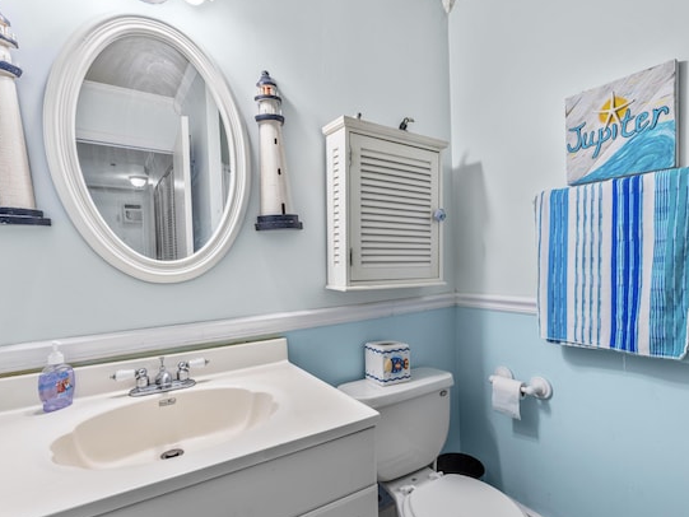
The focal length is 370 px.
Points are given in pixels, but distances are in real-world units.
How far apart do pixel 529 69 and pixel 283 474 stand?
1535 millimetres

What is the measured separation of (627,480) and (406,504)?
27.5 inches

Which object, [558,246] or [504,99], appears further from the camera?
[504,99]

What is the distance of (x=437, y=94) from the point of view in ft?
5.32

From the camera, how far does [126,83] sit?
1.04m

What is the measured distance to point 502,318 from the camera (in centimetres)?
148

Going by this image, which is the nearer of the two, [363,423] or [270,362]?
[363,423]

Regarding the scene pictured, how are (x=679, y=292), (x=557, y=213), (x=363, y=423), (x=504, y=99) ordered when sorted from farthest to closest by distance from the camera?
(x=504, y=99), (x=557, y=213), (x=679, y=292), (x=363, y=423)

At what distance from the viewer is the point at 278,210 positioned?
1175mm

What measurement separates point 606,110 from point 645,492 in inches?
46.5

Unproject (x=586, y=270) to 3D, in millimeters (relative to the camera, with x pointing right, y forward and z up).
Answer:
(775, 1141, -38)

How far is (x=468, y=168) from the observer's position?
1600 millimetres

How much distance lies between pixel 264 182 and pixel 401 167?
0.51 m

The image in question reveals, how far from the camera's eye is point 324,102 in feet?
4.34

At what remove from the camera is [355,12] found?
4.57 feet

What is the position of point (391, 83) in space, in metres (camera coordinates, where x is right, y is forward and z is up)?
(0.20, 1.49, 0.72)

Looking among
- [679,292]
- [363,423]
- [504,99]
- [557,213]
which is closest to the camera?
[363,423]

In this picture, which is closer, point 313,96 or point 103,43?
point 103,43

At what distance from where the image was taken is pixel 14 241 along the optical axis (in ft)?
2.95

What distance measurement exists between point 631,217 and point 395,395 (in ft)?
2.97

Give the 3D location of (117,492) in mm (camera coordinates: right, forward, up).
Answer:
(-342, 571, -353)

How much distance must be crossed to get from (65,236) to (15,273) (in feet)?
0.43

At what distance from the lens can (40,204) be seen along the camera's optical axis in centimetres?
92
